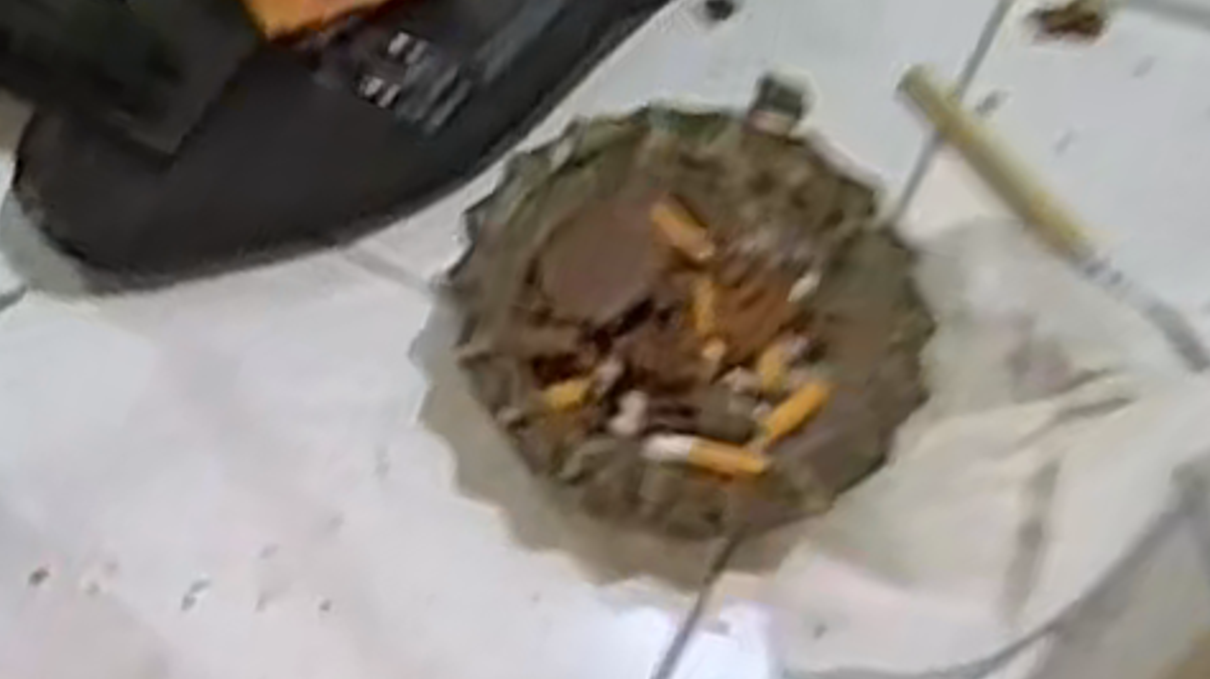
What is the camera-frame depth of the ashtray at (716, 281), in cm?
60.4
